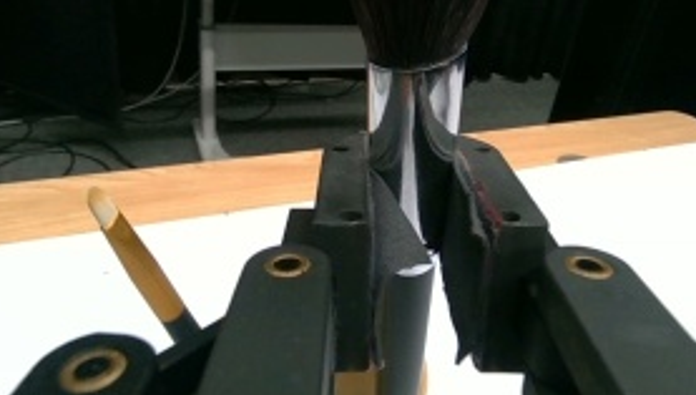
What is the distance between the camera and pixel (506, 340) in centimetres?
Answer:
8.3
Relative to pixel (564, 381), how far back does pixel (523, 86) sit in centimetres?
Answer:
246.3
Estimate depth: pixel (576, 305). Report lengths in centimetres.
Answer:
6.5
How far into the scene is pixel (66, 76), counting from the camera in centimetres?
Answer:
147.2
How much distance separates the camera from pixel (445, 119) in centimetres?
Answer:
9.1
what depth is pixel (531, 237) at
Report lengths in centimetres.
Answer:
7.7
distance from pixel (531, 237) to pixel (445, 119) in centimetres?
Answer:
2.5
